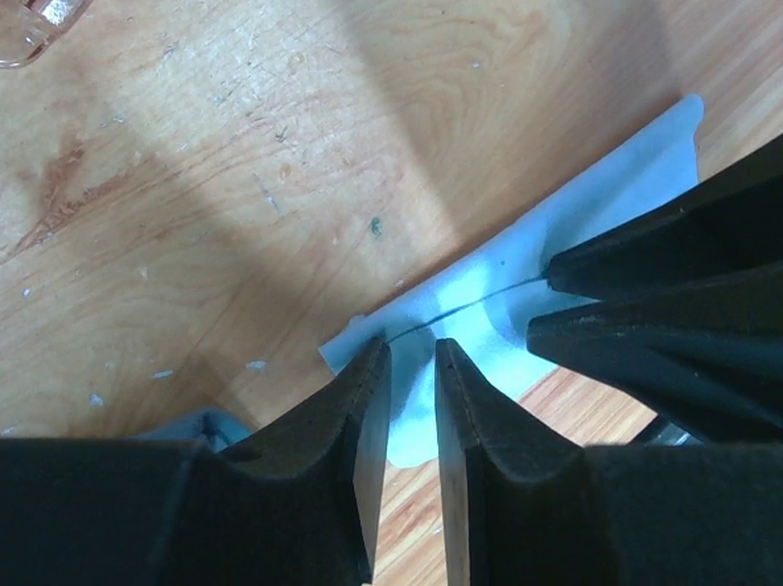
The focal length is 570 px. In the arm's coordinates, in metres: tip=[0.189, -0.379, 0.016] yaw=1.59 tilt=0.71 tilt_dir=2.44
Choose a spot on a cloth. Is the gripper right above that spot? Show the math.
Cloth: at (476, 305)
Going straight down, the gripper lands at: (399, 339)
Gap right in the image ≈ 0.024 m
Gap up in the image ≈ 0.006 m
Image right, in the arm's axes = (cos(yaw), sin(yaw)) = (cos(1.59), sin(1.59)) = (-0.019, 1.000)
Image up, in the arm's axes = (-sin(yaw), cos(yaw)) = (-1.000, -0.019)
Move = gap right * image right + gap up * image up = 0.024 * (-0.019, 1.000) + 0.006 * (-1.000, -0.019) = (-0.006, 0.024) m
Target = tip + move = (0.189, -0.379) + (-0.006, 0.024) = (0.183, -0.355) m
Distance to move = sqrt((-0.006)^2 + 0.024^2) = 0.025 m
Lined up (within 0.02 m)? 0.025 >= 0.02, so no
